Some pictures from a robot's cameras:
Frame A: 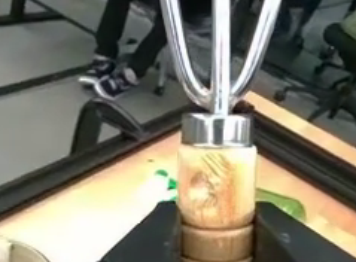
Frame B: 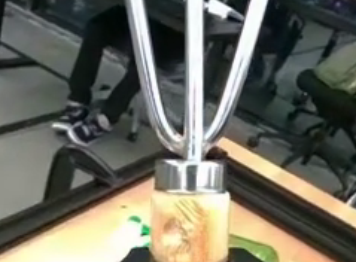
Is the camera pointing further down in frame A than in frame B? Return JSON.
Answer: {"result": "yes"}
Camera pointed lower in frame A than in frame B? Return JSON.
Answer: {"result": "yes"}
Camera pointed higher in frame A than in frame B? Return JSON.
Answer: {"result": "no"}
